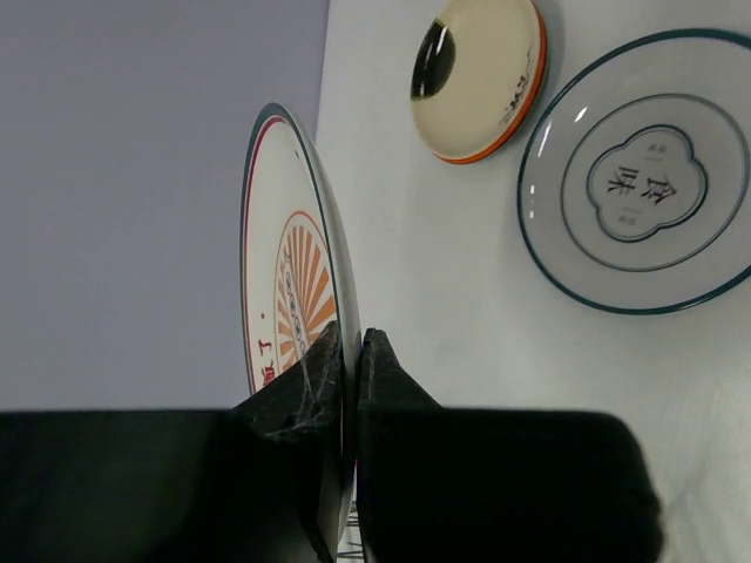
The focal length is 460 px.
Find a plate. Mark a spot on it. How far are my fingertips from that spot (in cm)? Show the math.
Where the fingertips would meet: at (355, 329), depth ≈ 14.9 cm
Plate: at (635, 205), depth ≈ 31.3 cm
Ahead = object depth − fingertip depth = 31.3 − 14.9 = 16.4 cm
Right of the fingertips ≈ 18.7 cm
Down from the fingertips ≈ -6.6 cm
Total distance = √(ahead² + right² + down²) = √(16.4² + 18.7² + (-6.6)²) = 25.7 cm
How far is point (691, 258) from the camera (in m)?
0.28
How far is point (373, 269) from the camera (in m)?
0.56
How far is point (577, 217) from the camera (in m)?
0.35
